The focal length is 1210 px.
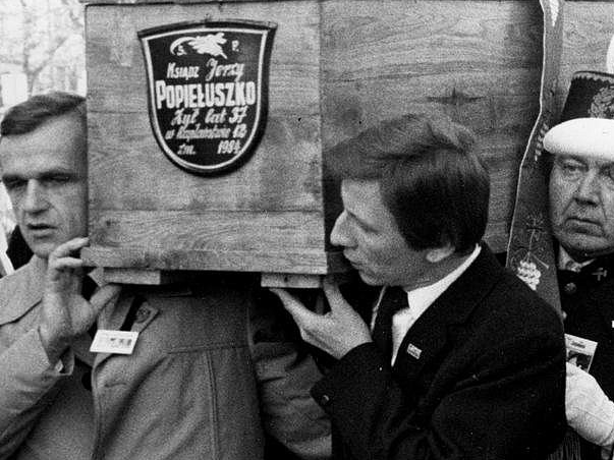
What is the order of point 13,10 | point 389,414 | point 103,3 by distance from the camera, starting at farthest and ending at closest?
point 13,10 → point 103,3 → point 389,414

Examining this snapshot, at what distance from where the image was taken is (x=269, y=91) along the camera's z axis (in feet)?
8.50

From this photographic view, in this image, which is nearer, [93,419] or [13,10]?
[93,419]

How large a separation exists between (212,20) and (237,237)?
0.47m

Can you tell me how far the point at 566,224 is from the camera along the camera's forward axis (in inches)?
118

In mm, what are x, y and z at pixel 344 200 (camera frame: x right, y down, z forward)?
(76, -58, 2438)

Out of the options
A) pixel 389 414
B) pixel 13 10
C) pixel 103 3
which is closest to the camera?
pixel 389 414

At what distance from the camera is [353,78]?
2.57 m

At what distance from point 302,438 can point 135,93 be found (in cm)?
95

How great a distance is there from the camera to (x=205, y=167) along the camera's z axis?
2.69 meters

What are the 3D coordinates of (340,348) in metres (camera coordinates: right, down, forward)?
(0.07, 0.25, 2.53)

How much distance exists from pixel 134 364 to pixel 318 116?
0.78 metres

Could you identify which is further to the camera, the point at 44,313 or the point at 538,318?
the point at 44,313

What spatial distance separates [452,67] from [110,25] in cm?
79

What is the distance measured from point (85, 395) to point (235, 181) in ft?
2.32

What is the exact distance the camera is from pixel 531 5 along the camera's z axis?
2.95 m

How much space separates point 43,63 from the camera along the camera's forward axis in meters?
11.9

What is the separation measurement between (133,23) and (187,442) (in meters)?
0.98

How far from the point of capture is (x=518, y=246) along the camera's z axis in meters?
2.97

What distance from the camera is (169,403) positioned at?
2883mm

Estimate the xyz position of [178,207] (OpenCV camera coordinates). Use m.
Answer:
(-0.29, -0.05, 2.75)

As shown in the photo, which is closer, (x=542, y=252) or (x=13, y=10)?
(x=542, y=252)

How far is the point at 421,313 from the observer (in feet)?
8.05
